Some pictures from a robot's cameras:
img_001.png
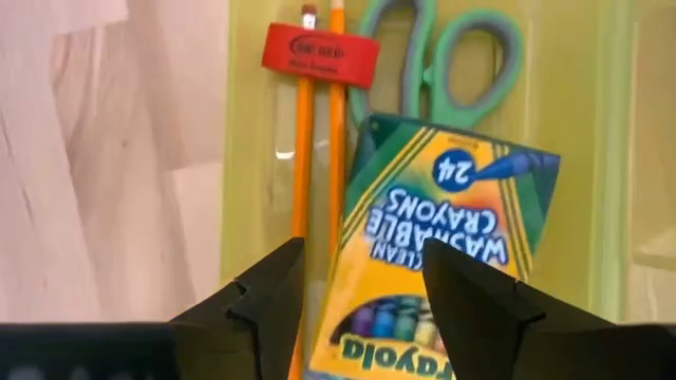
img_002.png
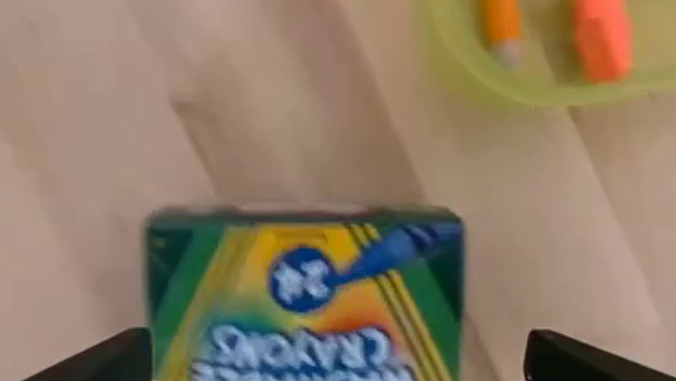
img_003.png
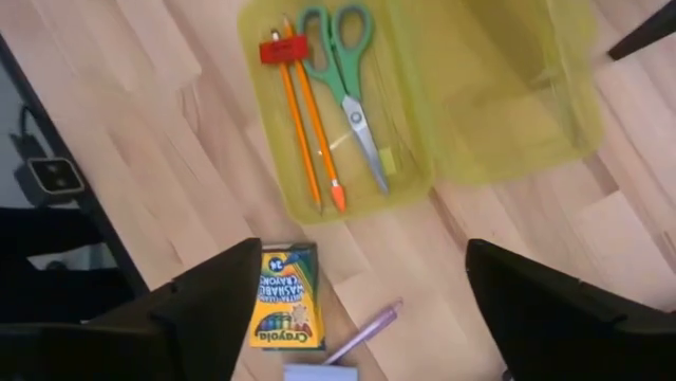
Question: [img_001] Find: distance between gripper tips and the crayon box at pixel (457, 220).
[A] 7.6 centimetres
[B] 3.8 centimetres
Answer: B

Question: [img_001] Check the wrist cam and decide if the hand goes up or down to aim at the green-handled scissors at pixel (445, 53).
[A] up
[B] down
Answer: A

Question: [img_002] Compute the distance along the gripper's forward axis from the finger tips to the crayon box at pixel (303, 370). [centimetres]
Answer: 1.0 centimetres

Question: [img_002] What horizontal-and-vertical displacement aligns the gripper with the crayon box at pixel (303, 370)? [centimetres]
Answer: left by 0.8 centimetres and down by 1.1 centimetres

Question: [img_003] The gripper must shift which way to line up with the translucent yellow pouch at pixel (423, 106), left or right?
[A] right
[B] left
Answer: A

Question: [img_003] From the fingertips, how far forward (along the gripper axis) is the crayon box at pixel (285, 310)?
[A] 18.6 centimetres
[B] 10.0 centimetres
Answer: A

